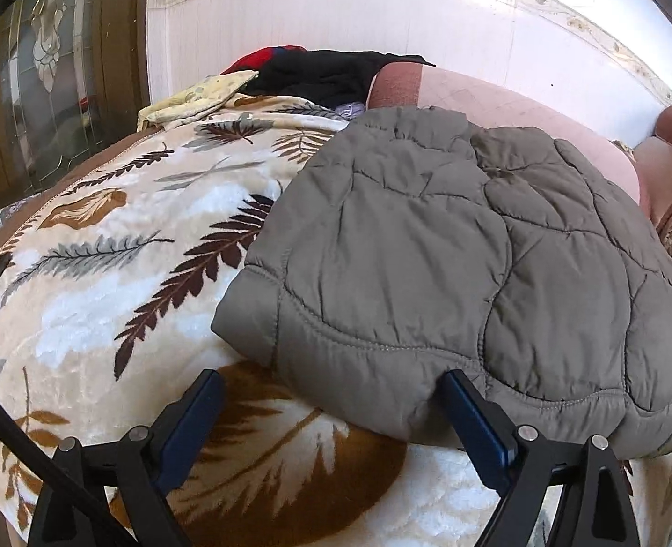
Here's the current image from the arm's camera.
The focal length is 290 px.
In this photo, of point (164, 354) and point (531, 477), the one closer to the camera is point (531, 477).
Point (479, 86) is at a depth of 46.9 cm.
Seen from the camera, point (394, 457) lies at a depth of 12.4 cm.
